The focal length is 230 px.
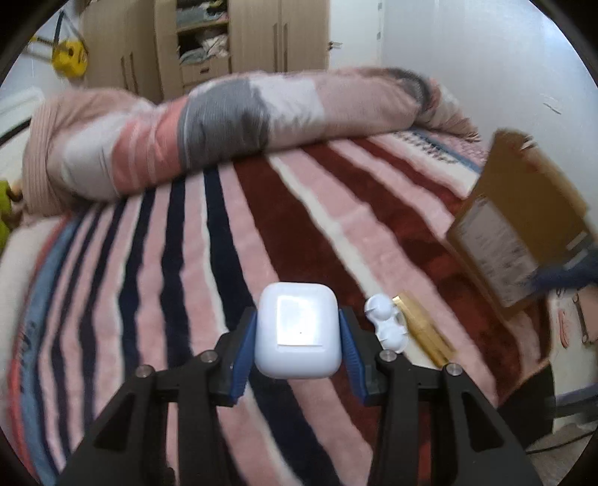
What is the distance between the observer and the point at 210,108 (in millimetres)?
379

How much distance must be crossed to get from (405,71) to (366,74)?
0.473 ft

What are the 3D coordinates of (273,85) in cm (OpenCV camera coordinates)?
(-6.3, -41.3, 45.4)

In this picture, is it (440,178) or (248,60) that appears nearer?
(440,178)

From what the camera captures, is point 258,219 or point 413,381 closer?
point 413,381

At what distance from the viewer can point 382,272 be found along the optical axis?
246 mm

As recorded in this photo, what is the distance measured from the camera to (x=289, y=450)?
133 millimetres

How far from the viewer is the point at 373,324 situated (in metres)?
0.202

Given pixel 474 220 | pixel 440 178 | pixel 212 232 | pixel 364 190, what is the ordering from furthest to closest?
pixel 440 178 → pixel 364 190 → pixel 212 232 → pixel 474 220

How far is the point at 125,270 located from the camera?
9.92 inches

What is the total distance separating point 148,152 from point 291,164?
29.3 cm

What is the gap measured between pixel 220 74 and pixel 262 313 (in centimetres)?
207.1

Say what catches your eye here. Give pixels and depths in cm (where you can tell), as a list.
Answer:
- striped blanket (157, 284): 23.7 cm
- white earbud tray (385, 324): 19.6 cm
- white case (298, 331): 10.3 cm
- gold bar (422, 329): 18.9 cm
- cardboard box (523, 224)

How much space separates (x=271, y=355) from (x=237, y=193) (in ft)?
1.042

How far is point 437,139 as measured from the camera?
2.001ft

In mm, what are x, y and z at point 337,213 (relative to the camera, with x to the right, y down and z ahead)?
(53, -54, 308)

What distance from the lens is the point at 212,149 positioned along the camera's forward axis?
1.349 ft

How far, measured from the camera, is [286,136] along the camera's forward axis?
1.482ft
